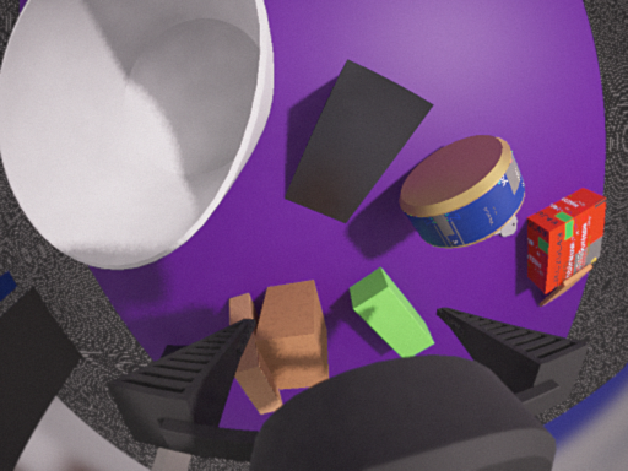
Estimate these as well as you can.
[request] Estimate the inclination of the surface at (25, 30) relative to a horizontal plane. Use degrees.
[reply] 86°.
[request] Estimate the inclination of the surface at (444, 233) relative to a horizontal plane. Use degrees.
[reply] 48°.
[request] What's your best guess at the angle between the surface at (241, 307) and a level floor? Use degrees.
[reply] 90°.
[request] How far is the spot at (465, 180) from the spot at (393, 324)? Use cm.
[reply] 14.2 cm.
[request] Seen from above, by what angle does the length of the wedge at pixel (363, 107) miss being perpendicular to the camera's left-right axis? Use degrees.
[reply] 23°.
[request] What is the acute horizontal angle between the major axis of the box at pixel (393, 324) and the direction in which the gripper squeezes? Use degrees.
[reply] 52°.
